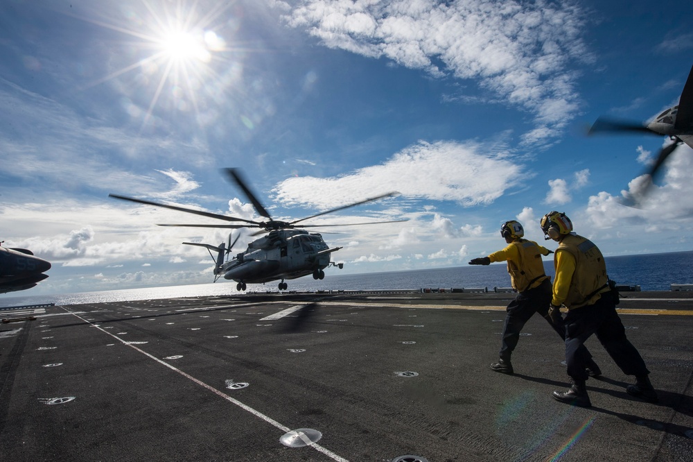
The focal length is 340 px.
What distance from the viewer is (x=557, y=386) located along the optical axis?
496 cm

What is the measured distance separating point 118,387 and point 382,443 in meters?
5.20

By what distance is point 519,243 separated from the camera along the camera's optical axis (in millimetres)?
5949

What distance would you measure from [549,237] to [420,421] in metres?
3.26

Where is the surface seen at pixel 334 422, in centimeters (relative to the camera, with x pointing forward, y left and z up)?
(400, 14, -226)

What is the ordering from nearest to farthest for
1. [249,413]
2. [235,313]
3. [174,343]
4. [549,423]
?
[549,423]
[249,413]
[174,343]
[235,313]

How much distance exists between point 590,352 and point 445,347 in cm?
285

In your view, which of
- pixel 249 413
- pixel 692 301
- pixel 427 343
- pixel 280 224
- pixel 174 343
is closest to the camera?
pixel 249 413

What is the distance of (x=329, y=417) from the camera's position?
4.16 m

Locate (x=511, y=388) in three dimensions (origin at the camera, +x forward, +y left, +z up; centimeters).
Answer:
(493, -239, -229)

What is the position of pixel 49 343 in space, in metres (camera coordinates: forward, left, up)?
(12.26, 10.74, -4.07)

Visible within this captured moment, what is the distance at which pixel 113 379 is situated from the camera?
6613mm

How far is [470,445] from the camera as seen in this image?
3334 millimetres

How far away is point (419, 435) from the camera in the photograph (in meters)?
3.57

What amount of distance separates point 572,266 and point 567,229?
614 mm

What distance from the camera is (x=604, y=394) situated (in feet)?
15.1

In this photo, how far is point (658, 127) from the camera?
14500 mm

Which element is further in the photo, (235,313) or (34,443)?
(235,313)

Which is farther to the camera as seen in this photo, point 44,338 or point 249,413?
point 44,338

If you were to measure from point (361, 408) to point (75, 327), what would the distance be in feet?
65.1

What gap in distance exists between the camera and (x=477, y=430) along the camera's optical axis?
3652 millimetres

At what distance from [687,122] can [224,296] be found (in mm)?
52210
